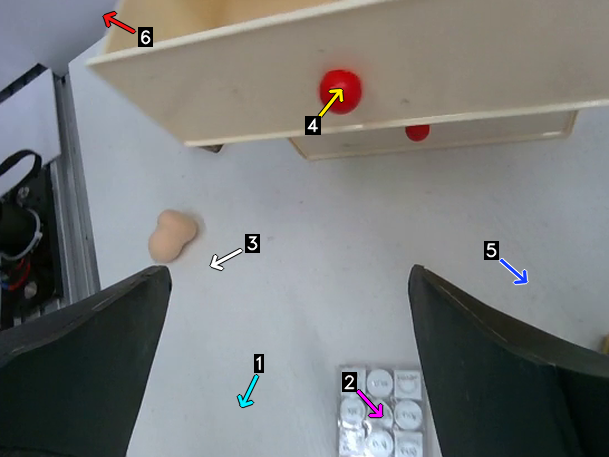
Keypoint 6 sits 0.665 metres from the camera.
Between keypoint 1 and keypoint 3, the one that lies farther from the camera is keypoint 3.
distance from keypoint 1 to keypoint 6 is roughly 0.614 metres
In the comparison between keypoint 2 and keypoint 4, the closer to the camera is keypoint 4.
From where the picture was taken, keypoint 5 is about 0.318 metres away.
